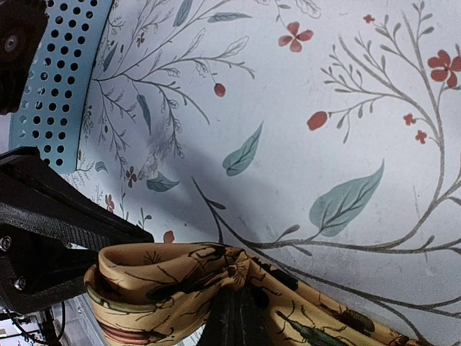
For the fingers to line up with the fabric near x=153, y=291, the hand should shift 3 cm to the left.
